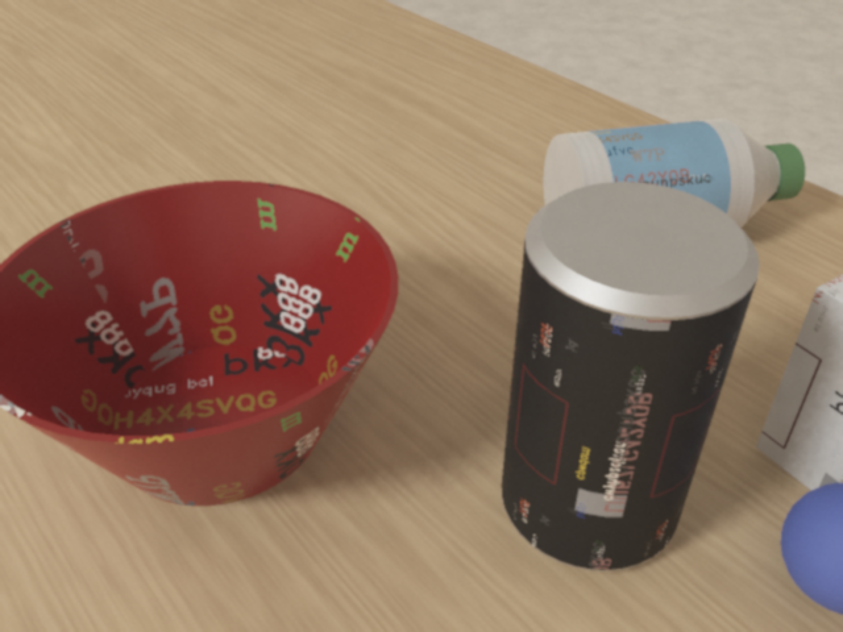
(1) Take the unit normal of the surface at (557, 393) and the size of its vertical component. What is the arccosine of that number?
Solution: 90°
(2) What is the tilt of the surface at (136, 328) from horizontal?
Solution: 65°
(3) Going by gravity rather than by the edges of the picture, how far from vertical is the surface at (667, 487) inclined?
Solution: 0°
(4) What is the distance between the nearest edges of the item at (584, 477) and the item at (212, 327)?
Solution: 4 centimeters
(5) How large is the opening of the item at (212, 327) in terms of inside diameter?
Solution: 15 centimeters
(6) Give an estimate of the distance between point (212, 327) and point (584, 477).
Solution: 19 centimeters
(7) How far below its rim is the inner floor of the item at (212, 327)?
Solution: 7 centimeters
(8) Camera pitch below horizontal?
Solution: 39°
